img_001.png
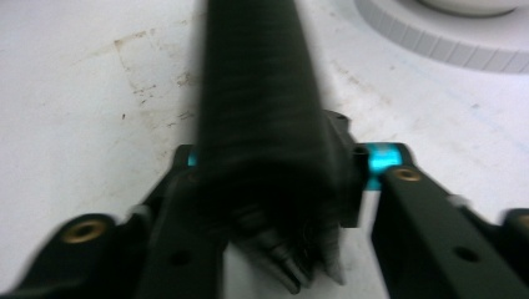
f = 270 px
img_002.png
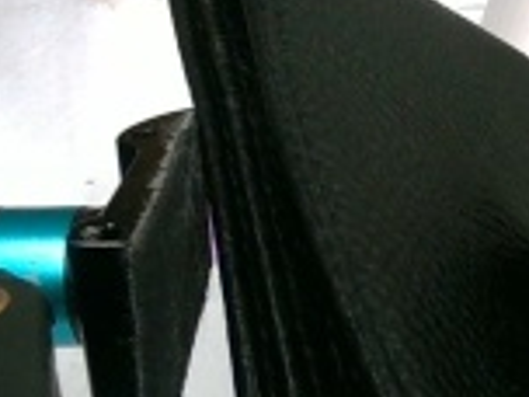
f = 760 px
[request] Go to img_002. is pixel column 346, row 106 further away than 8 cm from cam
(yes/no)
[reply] Yes.
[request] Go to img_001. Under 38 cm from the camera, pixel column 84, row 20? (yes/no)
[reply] Yes.
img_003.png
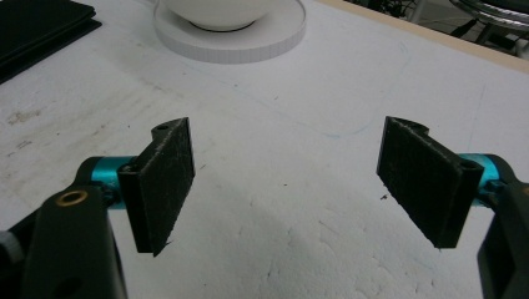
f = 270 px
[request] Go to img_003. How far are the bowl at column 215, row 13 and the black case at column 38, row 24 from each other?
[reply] 18.0 cm.
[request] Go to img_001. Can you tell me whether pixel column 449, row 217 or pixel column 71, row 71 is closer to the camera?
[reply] Pixel column 449, row 217.
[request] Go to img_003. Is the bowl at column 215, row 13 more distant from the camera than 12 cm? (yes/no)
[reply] Yes.
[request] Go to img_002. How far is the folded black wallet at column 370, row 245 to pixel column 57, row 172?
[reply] 19.4 cm.
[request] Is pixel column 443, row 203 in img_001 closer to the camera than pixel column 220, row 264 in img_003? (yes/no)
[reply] Yes.
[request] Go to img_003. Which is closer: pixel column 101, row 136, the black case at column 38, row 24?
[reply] Pixel column 101, row 136.
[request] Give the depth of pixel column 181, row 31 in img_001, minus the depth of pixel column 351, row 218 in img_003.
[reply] 3.8 cm.
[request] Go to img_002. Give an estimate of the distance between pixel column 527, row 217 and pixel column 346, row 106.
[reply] 3.6 cm.
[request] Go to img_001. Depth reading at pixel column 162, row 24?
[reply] 20.9 cm.
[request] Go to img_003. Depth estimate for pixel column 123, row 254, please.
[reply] 14.5 cm.
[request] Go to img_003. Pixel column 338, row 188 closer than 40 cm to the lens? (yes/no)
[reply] Yes.
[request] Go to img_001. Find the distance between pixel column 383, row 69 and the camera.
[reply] 16.8 cm.
